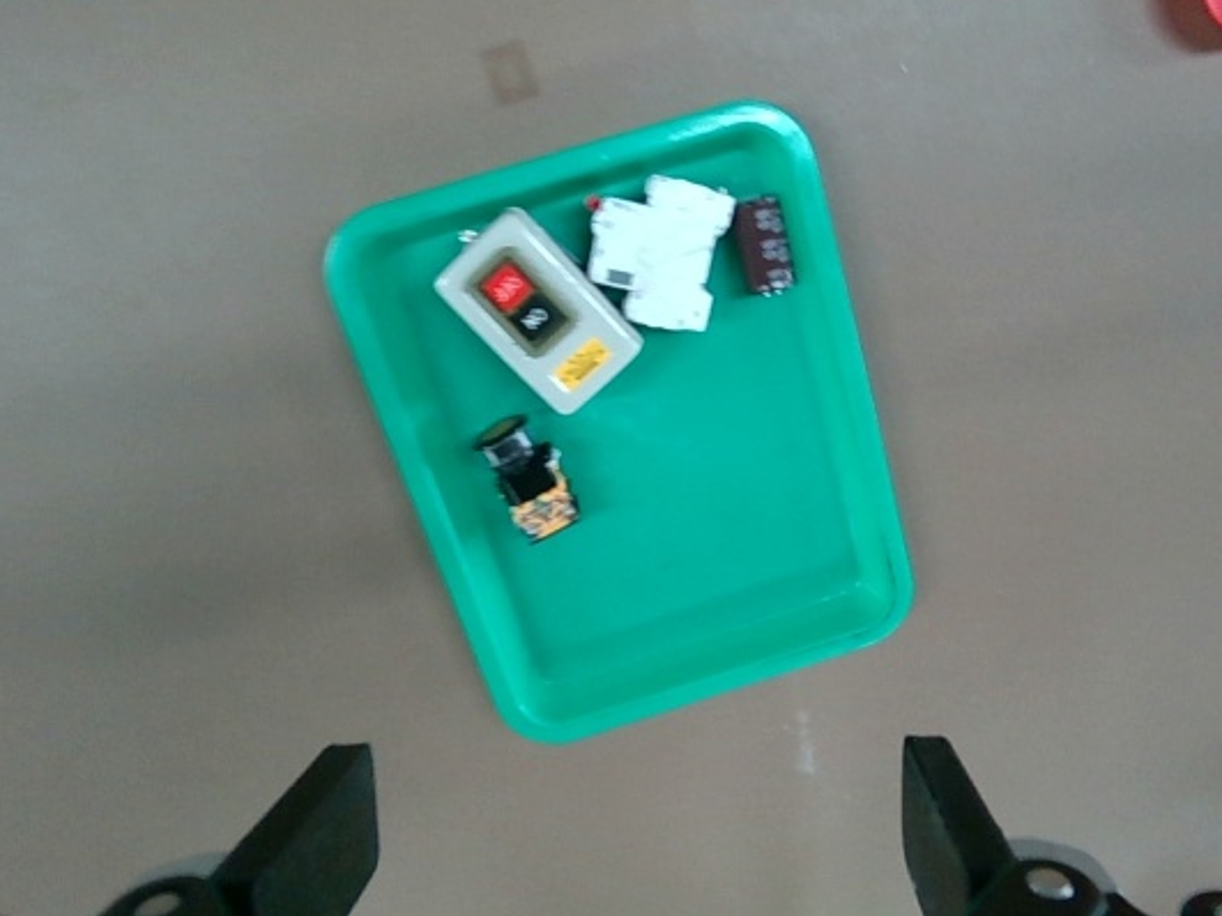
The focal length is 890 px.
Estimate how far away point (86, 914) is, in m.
0.566
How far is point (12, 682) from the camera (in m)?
0.520
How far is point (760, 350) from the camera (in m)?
0.522
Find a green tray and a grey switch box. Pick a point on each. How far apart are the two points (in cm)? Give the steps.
Green tray: at (716, 523), depth ≈ 54.9 cm
Grey switch box: at (535, 311), depth ≈ 45.2 cm
Gap across the image ≈ 15.1 cm
Depth gap = 54.9 − 45.2 = 9.7 cm
Straight-line distance = √(gap across the image² + depth gap²) = √(15.1² + 9.7²) = 17.9 cm
